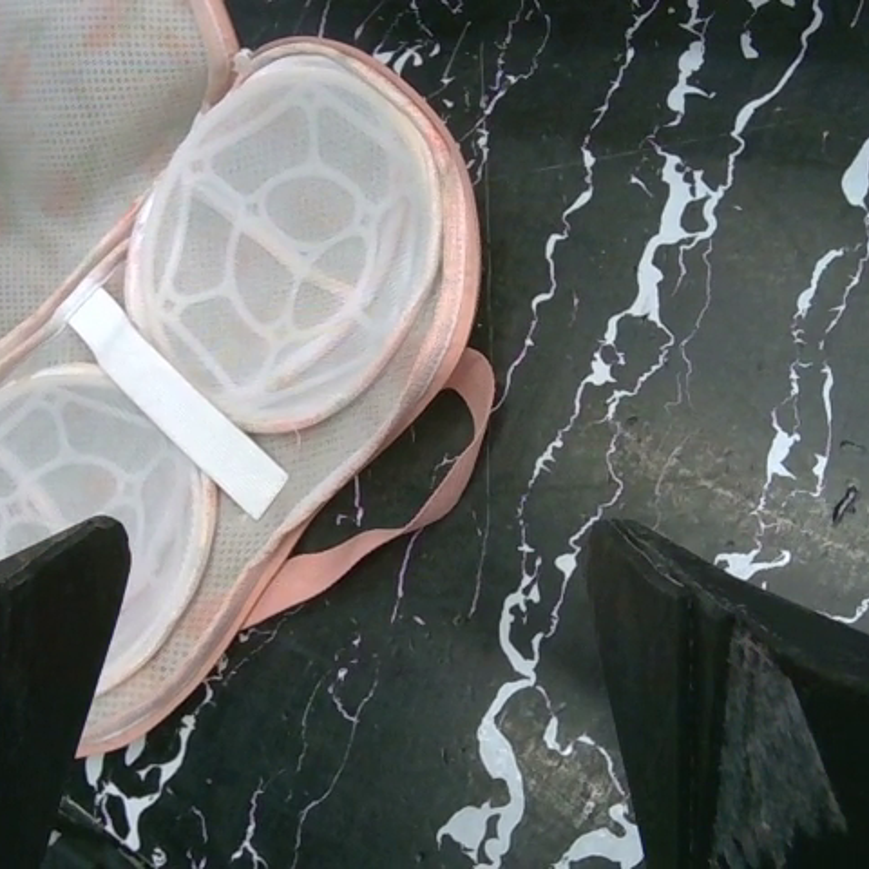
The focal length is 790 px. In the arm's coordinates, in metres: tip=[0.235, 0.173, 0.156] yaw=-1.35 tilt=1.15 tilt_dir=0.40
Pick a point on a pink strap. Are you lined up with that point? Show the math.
Pink strap: pixel (308, 574)
Spot straight below the gripper: (512, 576)
Gap right in the image ≈ -0.076 m
Gap up in the image ≈ 0.003 m
Image right, in the arm's axes = (cos(yaw), sin(yaw)) = (cos(-1.35), sin(-1.35)) = (0.219, -0.976)
Image up, in the arm's axes = (-sin(yaw), cos(yaw)) = (0.976, 0.219)
Move = gap right × image right + gap up × image up = -0.076 × (0.219, -0.976) + 0.003 × (0.976, 0.219) = (-0.014, 0.075) m
Goal = tip + move = (0.235, 0.173) + (-0.014, 0.075) = (0.221, 0.248) m
Distance to move = √((-0.014)² + 0.075²) = 0.076 m
Lined up (within 0.02 m)? 0.076 ≥ 0.02, so no
